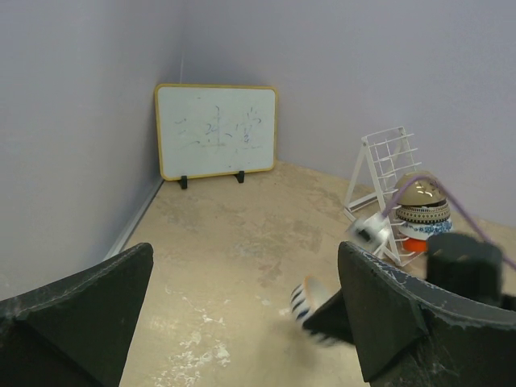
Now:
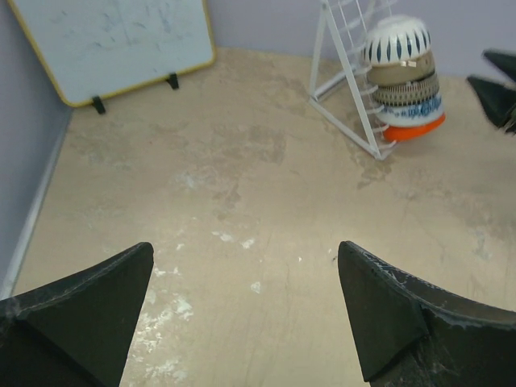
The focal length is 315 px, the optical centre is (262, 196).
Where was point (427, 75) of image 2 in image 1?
[440, 202]
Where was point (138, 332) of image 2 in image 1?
[180, 366]
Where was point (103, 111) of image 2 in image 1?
[185, 187]
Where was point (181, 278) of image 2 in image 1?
[224, 328]
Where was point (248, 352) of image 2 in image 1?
out of view
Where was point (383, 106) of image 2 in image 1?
[404, 222]
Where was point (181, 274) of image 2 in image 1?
[225, 324]
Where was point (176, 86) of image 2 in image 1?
[241, 181]
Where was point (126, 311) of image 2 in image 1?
on the gripper
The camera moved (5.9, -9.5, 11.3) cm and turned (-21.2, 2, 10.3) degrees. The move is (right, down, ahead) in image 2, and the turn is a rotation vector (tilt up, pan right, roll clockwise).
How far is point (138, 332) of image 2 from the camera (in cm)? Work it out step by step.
Match in image 1: (180, 366)
Lens distortion: small
Without the rotation = (180, 366) rotated by (21.2, -2, -10.3) degrees = (197, 248)
Parallax in y = 248 - 332 = -84 px
Pixels from centre = 248 - 196 = 52 px
Depth = (focal length × move down - pixels from centre × move ahead) / parallax = (315 × (-9.5) - 52 × 11.3) / (-84) = (-2992.5 - 587.6) / (-84) = -3580.1 / (-84) = 42.6 cm
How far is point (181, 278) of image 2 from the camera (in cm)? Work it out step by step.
Match in image 1: (224, 328)
Lens distortion: small
Without the rotation = (224, 328) rotated by (21.2, -2, -10.3) degrees = (229, 210)
Parallax in y = 210 - 278 = -68 px
Pixels from centre = 210 - 196 = 14 px
Depth = (focal length × move down - pixels from centre × move ahead) / parallax = (315 × (-9.5) - 14 × 11.3) / (-68) = (-2992.5 - 158.2) / (-68) = -3150.7 / (-68) = 46.3 cm
